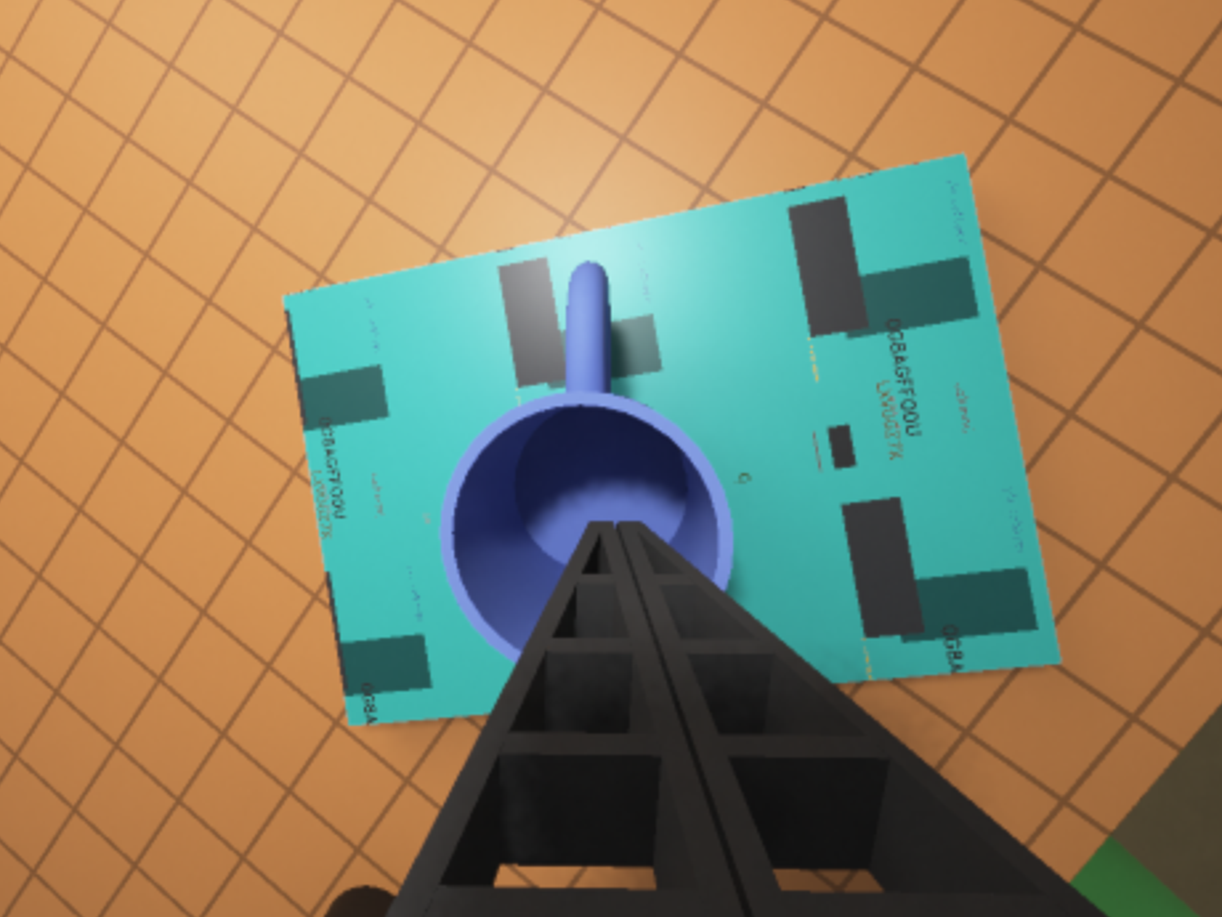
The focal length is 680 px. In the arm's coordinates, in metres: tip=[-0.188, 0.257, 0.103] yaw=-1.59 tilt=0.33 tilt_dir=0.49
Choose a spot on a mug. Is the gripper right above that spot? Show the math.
Mug: pixel (572, 485)
Going straight down, the gripper lands at: (621, 483)
Error right in the image ≈ -0.017 m
Error up in the image ≈ -0.001 m
Image right, in the arm's axes = (cos(yaw), sin(yaw)) = (cos(-1.59), sin(-1.59)) = (-0.019, -1.000)
Image up, in the arm's axes = (-sin(yaw), cos(yaw)) = (1.000, -0.019)
Move = error right × image right + error up × image up = -0.017 × (-0.019, -1.000) + (-0.001) × (1.000, -0.019) = (-0.001, 0.017) m
New position = tip + move = (-0.188, 0.257) + (-0.001, 0.017) = (-0.189, 0.274) m
Distance to move = √((-0.001)² + 0.017²) = 0.017 m
Lined up (within 0.02 m)? 0.017 < 0.02, so yes
